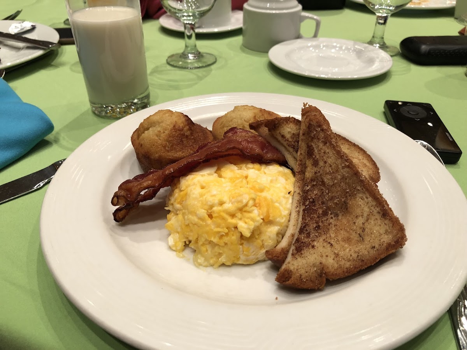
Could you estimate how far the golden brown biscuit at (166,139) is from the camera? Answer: 36.8 centimeters
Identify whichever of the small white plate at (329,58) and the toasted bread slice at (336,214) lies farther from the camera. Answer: the small white plate
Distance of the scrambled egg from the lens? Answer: 31.3 centimeters
